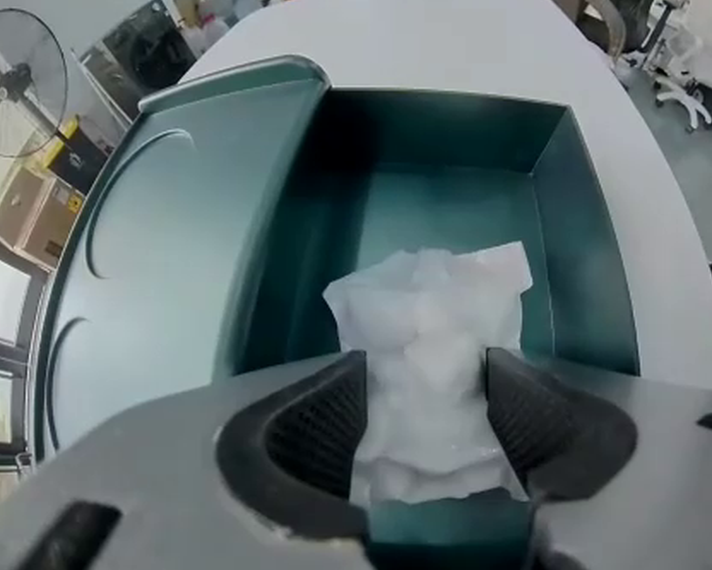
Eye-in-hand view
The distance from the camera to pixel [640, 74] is 54.9 centimetres.
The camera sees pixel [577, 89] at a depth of 13.4 centimetres.
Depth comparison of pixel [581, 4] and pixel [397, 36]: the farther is pixel [581, 4].
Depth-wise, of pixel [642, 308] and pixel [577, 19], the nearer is pixel [642, 308].
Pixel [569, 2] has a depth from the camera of 42.2 centimetres.
